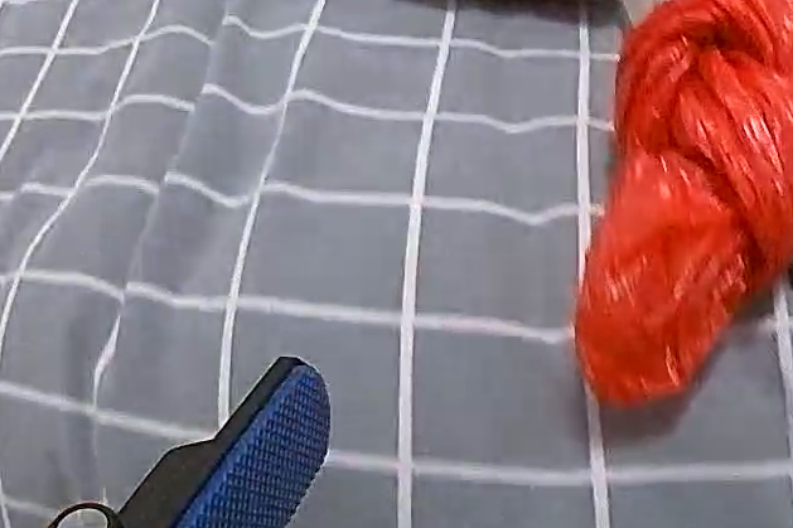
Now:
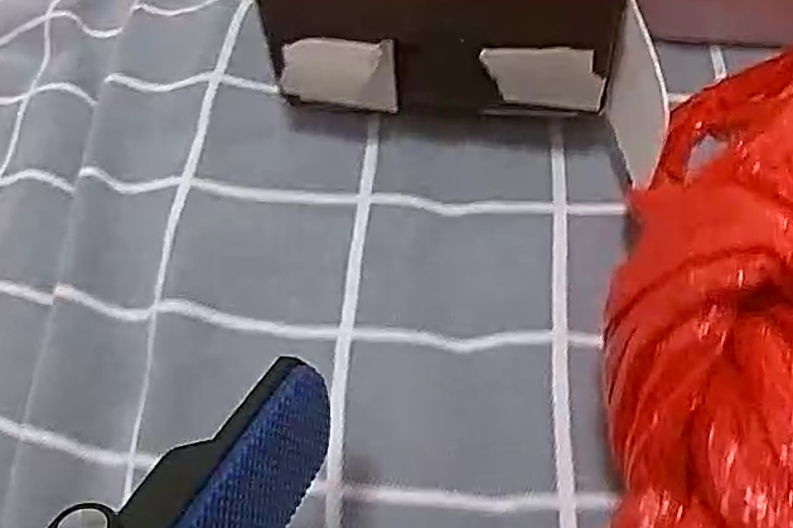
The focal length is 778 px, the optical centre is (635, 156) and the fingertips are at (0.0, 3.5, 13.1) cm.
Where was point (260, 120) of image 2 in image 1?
out of view
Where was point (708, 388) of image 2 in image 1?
[681, 85]
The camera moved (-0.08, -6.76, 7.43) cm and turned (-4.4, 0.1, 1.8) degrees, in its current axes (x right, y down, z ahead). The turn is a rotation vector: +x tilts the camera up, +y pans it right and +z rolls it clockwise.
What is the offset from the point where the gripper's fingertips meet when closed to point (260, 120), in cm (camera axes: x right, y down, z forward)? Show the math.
Same point in image 1: out of view, so can't triangulate
Depth by eye: about 19.4 cm
Right of the camera: about -10.2 cm
Down from the camera: about -1.0 cm
From the fingertips = (right, down, depth) - fingertips = (-10.2, -1.0, 19.4) - (0.0, 3.5, 13.1) = (-10.2, -4.5, 6.3) cm
If I closed now, would that point be between the fingertips? no
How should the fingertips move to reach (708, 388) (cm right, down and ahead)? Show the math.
Same point in image 1: (681, 85)
Lens distortion: small
Without the rotation = (681, 85) rotated by (4.4, -0.1, -1.8) degrees = (677, 23)
Parallax in y = 23 - 388 = -365 px
Pixels from centre = 23 - 156 = -133 px
Depth = (focal length * move down - pixels from centre * move ahead) / parallax = (778 * (-6.76) - (-133) * 7.43) / (-365) = (-5259.28 - (-988.19)) / (-365) = -4271.09 / (-365) = 11.7 cm
Right of the camera = (x - centre x) * depth / focal length = (708 - 635) * 11.7 / 778 = 1.1 cm
Down from the camera = (y - centre y) * depth / focal length = (388 - 156) * 11.7 / 778 = 3.5 cm
From the fingertips = (right, down, depth) - fingertips = (1.1, 3.5, 11.7) - (0.0, 3.5, 13.1) = (1.1, 0.0, -1.4) cm
If I closed now, would that point be between the fingertips? yes
